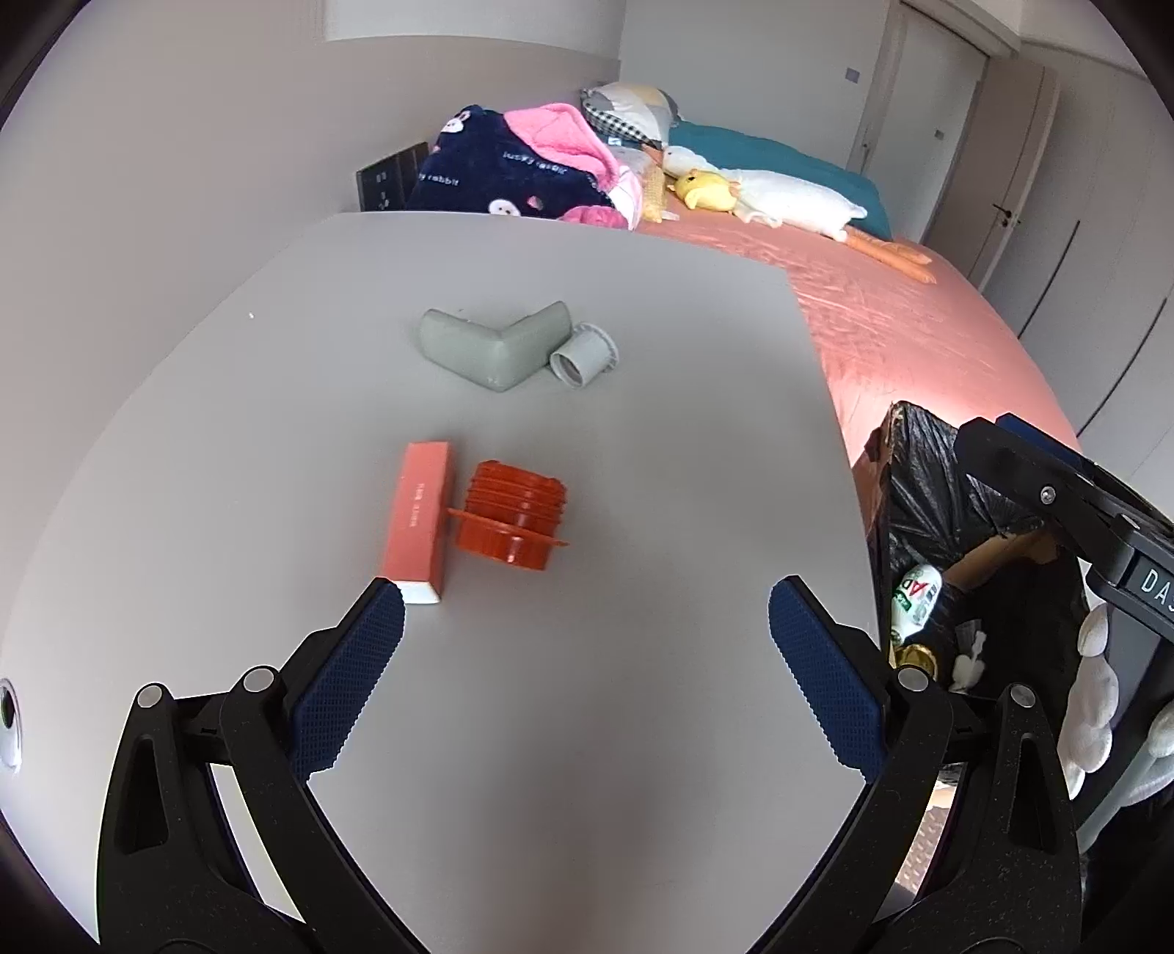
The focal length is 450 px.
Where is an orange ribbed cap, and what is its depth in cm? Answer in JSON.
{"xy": [514, 525], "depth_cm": 15.0}
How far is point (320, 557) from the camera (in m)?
0.17
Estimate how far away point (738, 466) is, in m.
0.22
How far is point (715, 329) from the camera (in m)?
0.30
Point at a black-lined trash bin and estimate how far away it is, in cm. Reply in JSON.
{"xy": [947, 529], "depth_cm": 46.7}
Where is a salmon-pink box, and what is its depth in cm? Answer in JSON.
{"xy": [417, 519], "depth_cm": 16.1}
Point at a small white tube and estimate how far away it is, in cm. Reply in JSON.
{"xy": [584, 358], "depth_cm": 22.7}
